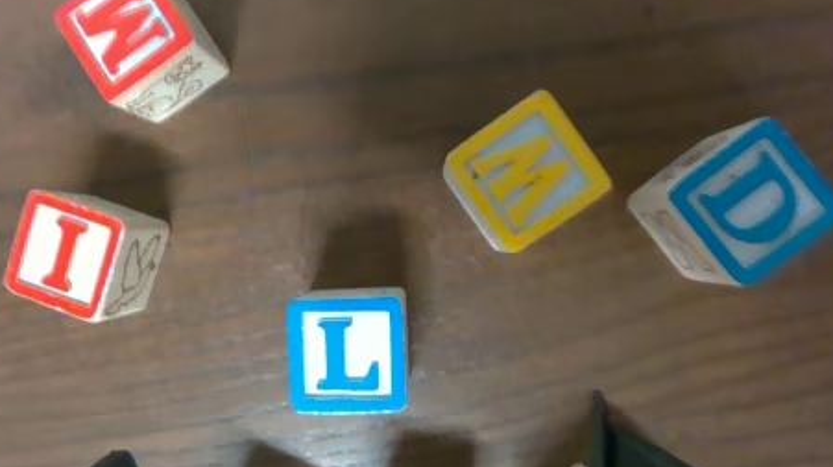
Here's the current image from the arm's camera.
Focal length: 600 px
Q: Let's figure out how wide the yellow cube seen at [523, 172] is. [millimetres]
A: 32 millimetres, roughly.
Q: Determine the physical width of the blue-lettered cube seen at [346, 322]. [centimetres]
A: Maybe 3.1 centimetres.
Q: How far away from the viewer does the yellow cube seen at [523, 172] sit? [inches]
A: Close to 5.8 inches.
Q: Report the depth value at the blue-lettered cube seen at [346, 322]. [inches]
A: 6.1 inches from the camera.
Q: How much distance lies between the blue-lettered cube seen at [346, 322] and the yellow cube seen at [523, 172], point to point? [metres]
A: Estimated: 0.058 metres.
